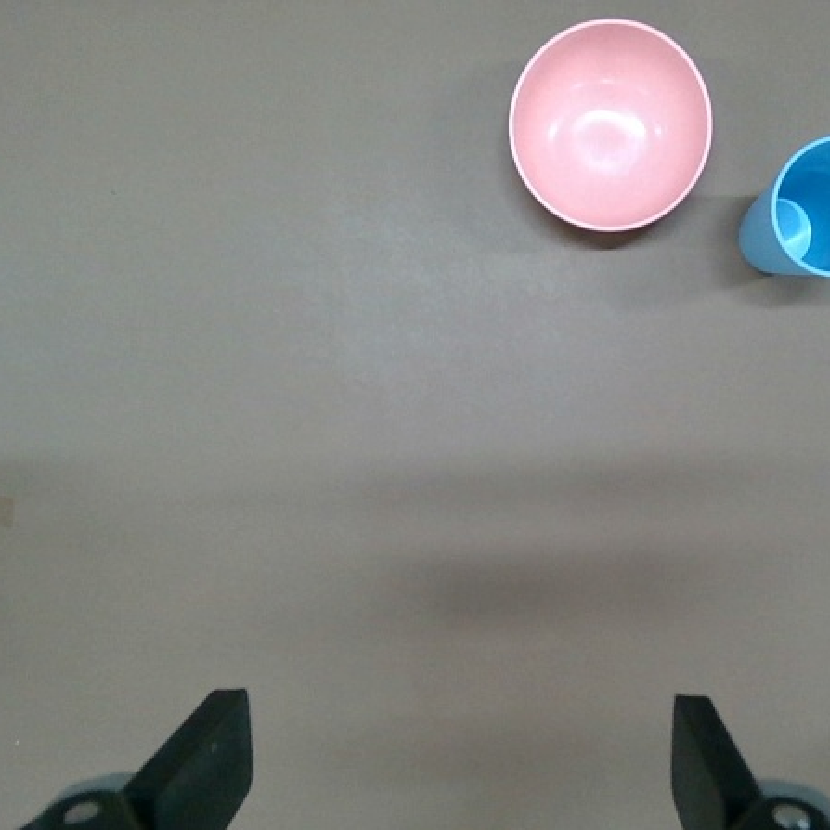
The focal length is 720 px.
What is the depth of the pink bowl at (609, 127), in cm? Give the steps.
Actual size ≈ 13.5 cm
Edge pixels: (509, 126), (712, 126)
Apparent size = 712 - 509 = 203 px
Depth = focal length · actual size / apparent size = 720 · 13.5 / 203 = 47.9 cm
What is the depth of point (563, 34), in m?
0.467
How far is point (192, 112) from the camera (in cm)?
52.1
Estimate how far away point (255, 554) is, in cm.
56.2
